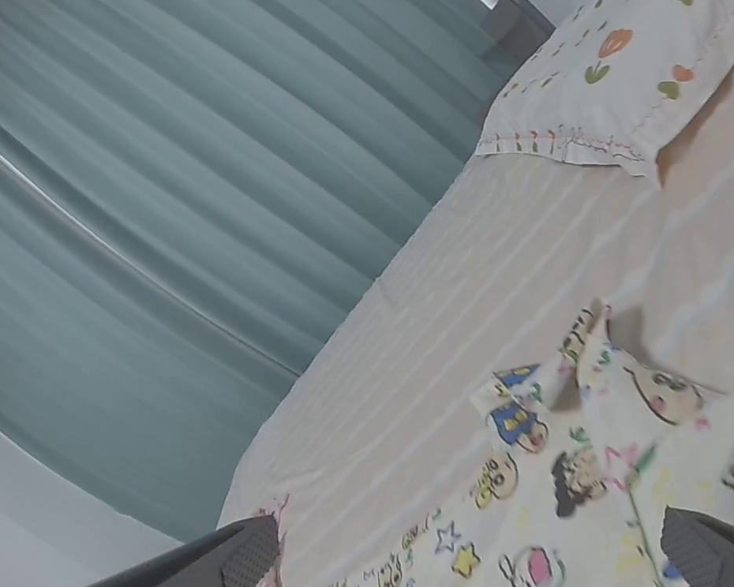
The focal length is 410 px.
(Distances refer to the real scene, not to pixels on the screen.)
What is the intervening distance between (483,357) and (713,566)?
0.392m

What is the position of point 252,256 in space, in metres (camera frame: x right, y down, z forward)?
(-0.461, -0.147, 1.662)

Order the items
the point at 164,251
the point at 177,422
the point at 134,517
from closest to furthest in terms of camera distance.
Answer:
the point at 164,251
the point at 177,422
the point at 134,517

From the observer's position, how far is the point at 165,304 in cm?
173.9

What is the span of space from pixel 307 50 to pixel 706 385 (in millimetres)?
1587

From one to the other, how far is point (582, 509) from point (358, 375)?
659 mm

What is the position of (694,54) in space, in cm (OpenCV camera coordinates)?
(31.6, -25.4, 29.5)

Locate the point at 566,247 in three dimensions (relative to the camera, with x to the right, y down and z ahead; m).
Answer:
(0.215, -0.053, 0.408)

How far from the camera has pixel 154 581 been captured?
0.055 metres

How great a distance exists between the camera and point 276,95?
1.450 meters

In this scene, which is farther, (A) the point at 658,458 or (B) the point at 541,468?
(B) the point at 541,468

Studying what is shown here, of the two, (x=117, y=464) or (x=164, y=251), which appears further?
(x=117, y=464)

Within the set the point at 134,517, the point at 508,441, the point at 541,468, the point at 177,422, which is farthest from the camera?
the point at 134,517

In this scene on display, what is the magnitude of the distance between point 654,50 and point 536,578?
492 millimetres

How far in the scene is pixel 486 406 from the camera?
323mm

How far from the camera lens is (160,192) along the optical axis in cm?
158.7

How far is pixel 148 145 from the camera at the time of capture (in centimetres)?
152.5

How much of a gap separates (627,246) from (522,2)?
1096mm

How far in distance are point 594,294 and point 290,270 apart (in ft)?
4.752

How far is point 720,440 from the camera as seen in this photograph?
0.440 ft

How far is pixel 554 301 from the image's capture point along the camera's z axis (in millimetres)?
370

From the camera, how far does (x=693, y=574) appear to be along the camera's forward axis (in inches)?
2.18
